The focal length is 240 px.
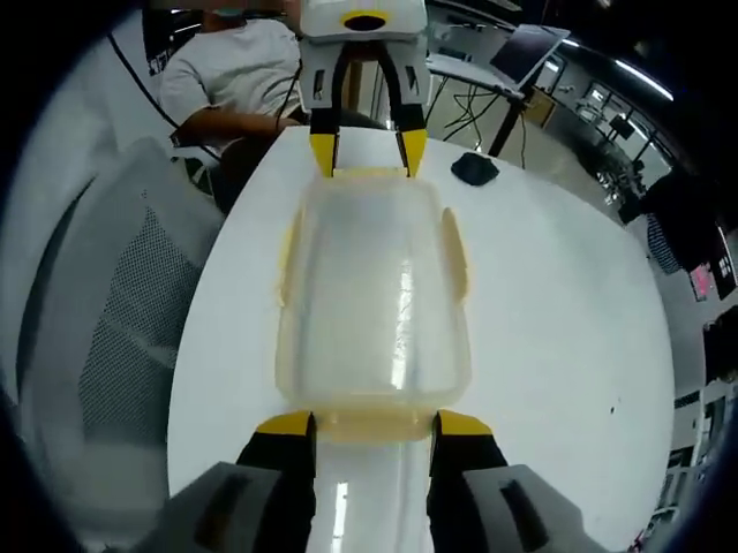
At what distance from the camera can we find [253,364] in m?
0.20

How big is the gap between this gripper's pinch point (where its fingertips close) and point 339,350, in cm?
6.1

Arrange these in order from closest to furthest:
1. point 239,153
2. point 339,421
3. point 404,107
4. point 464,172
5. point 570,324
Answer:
1. point 339,421
2. point 404,107
3. point 570,324
4. point 464,172
5. point 239,153

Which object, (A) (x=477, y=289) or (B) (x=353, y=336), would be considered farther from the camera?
(A) (x=477, y=289)

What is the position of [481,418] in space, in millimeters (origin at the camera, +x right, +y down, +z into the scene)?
(110, 126, 200)

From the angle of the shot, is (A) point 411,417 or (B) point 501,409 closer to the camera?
(A) point 411,417

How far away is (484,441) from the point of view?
0.233 feet

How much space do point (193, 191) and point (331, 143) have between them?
0.22 meters

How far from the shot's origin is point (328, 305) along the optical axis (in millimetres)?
190

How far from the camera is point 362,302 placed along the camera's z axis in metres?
0.19

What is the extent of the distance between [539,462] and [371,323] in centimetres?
26.0

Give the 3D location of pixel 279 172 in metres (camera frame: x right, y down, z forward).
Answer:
(-0.135, -0.180, 0.312)

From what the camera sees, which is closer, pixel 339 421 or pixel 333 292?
pixel 339 421

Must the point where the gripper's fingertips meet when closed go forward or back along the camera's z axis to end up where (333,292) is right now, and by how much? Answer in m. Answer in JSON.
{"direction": "forward", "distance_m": 0.067}

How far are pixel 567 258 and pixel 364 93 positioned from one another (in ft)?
5.89

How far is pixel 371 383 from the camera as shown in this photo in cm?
16.9

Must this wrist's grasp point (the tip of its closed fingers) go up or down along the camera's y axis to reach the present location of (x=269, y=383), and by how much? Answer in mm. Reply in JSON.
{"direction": "down", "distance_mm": 27}

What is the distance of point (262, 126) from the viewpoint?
485mm

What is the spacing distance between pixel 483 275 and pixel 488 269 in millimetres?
15

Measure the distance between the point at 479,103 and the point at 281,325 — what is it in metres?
3.02

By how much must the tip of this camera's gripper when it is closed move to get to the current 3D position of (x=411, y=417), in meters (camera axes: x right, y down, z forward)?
(0.009, 0.008, -0.017)

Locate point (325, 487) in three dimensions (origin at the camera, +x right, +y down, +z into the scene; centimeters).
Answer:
(-3.9, 17.3, 16.1)

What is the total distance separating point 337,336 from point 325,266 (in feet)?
0.20

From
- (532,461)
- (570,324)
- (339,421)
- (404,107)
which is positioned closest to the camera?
(339,421)

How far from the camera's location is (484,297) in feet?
0.84

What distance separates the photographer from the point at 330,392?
166 mm

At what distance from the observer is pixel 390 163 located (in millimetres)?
343
